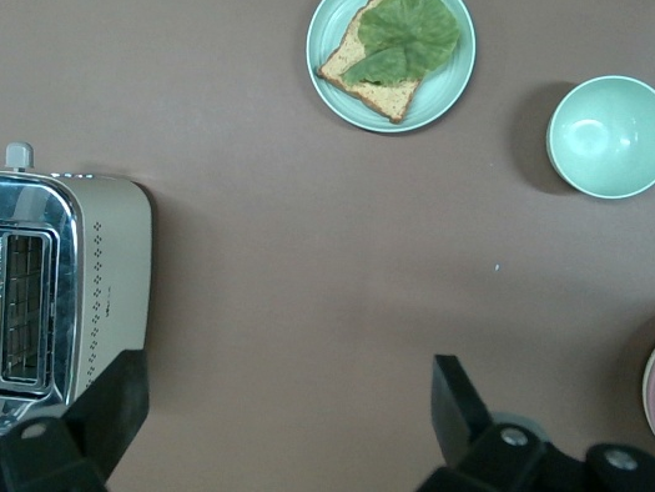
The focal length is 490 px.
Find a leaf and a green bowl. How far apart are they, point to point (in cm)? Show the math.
Leaf: pixel (409, 33), depth ~ 56.1 cm
Green bowl: pixel (611, 132), depth ~ 55.9 cm
Gap in the image plane ~ 26.3 cm
Depth gap = 56.1 - 55.9 = 0.2 cm
Straight-line distance = sqrt(gap in the image plane**2 + depth gap**2) = sqrt(26.3**2 + 0.2**2) = 26.3 cm
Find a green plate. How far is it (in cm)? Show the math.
Pixel: (443, 86)
Opposite edges: (306, 48), (474, 48)
Apparent span = 474 - 306 = 168 px
Physical span ~ 20.0 cm
Depth = focal length * physical span / apparent span = 490 * 20.0 / 168 = 58.3 cm
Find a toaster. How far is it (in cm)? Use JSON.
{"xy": [65, 236], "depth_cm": 44.9}
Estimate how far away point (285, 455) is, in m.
0.606
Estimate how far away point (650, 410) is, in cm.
54.0
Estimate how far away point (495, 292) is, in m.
0.585
